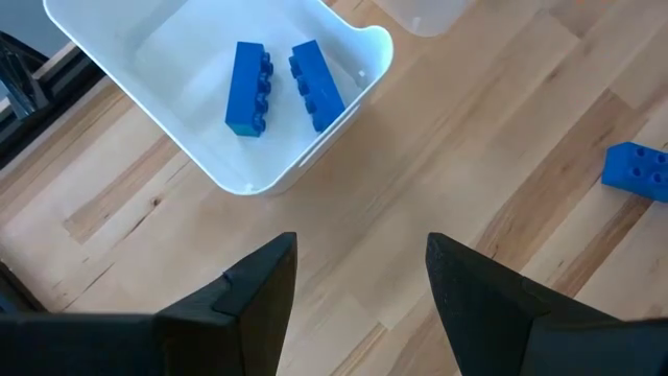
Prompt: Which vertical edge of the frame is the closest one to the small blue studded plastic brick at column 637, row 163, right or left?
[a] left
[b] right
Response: b

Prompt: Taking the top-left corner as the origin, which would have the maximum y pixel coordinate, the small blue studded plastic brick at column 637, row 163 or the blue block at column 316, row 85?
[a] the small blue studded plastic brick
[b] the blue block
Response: a

